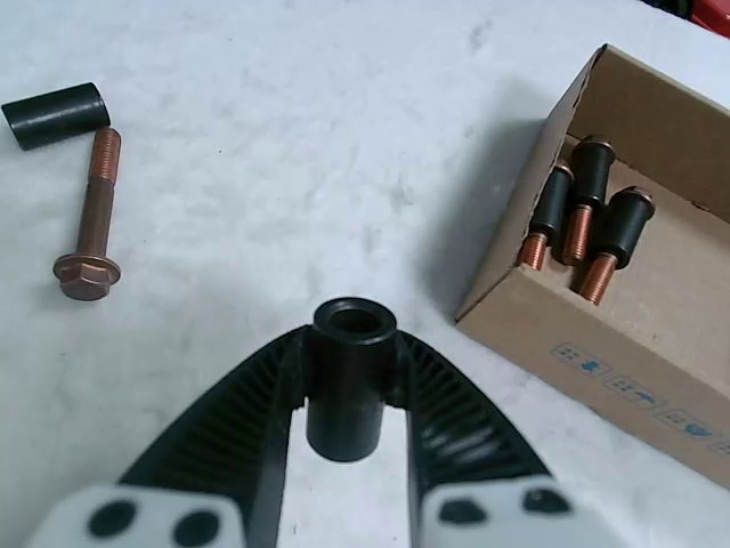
please estimate depth for point column 659, row 80
(Unit: m)

0.228 m

what depth is point column 522, row 328 at
(Unit: m)

0.187 m

i need the depth for point column 599, row 418
(Unit: m)

0.203 m

What is the distance between point column 659, row 80 and point column 415, row 77, measured point to point (m)?

0.119 m

What is the distance between the camera and point column 415, row 77 (m)?

0.286 m

